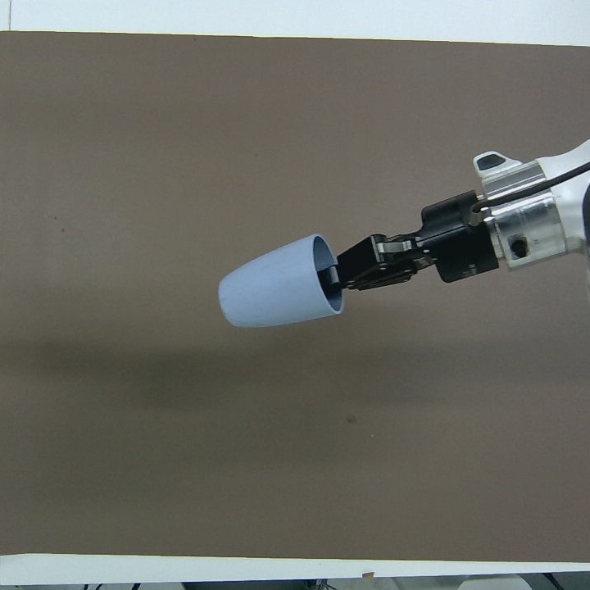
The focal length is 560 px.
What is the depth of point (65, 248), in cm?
85.3
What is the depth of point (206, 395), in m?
0.841
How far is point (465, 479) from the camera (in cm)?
83.1
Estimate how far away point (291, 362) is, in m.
0.844
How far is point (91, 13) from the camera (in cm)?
88.9
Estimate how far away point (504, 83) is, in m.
0.881
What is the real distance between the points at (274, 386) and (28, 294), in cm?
39.7
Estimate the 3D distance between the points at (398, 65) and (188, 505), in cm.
75.1
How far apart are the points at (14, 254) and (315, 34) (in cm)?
58.2
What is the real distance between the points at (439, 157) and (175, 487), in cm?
64.6
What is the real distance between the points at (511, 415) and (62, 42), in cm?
90.3
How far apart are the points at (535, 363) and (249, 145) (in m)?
0.550
